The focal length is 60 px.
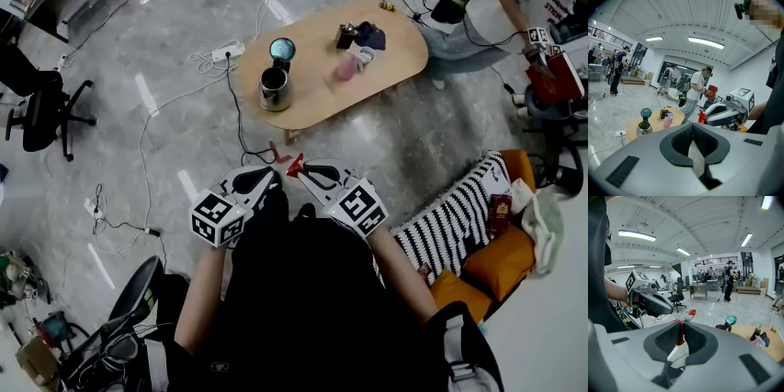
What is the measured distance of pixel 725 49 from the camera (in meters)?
1.533

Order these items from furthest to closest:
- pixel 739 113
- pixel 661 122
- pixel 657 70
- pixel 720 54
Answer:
pixel 657 70, pixel 720 54, pixel 661 122, pixel 739 113

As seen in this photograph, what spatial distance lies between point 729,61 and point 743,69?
3.185ft

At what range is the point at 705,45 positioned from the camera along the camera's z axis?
1.834 metres

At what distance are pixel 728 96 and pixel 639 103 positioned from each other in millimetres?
2213

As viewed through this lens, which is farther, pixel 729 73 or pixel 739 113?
pixel 729 73

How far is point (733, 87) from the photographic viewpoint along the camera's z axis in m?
2.074

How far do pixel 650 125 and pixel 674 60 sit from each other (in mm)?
4266

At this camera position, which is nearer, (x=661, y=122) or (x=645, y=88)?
(x=661, y=122)

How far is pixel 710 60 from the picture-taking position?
9.141ft

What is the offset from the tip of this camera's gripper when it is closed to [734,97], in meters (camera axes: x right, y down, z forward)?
(0.140, -0.052, 0.043)

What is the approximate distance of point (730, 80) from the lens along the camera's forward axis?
2.457 metres

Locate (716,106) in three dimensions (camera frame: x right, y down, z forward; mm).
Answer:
(101, 31, 176)

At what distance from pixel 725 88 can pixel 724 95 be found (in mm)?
441

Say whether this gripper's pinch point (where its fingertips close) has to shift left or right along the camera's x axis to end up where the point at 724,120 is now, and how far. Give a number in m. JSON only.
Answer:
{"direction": "right", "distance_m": 0.072}

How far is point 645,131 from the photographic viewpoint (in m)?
0.358

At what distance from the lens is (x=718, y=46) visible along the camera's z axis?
4.014 ft

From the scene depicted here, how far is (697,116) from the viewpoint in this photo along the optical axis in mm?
2239

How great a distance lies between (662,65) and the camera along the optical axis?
3.848 meters

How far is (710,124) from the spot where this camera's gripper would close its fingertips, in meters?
0.040

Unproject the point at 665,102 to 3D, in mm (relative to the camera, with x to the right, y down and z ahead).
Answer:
(-874, 192, 2475)

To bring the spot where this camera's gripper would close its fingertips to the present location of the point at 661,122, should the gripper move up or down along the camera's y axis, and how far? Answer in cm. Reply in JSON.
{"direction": "down", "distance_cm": 27.9}

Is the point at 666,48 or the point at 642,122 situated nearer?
the point at 642,122

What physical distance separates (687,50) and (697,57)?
0.718 m

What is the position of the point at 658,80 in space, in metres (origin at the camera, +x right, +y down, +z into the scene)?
(-2.073, -1.292, 4.099)

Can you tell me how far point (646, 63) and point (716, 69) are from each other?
5.304 meters

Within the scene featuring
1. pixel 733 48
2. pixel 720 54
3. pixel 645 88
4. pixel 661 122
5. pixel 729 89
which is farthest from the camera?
pixel 645 88
